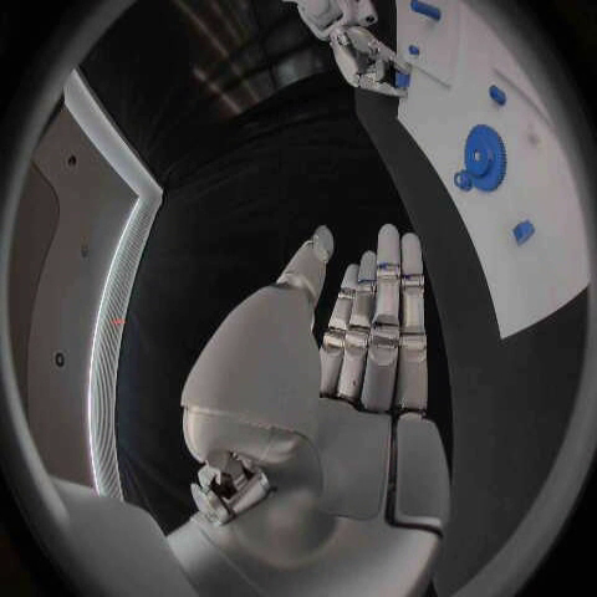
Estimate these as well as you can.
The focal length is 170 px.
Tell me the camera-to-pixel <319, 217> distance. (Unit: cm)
71.4
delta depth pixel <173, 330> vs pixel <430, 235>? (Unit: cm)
44.5
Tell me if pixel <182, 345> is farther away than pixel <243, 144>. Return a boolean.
False
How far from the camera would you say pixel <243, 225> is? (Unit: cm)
80.9
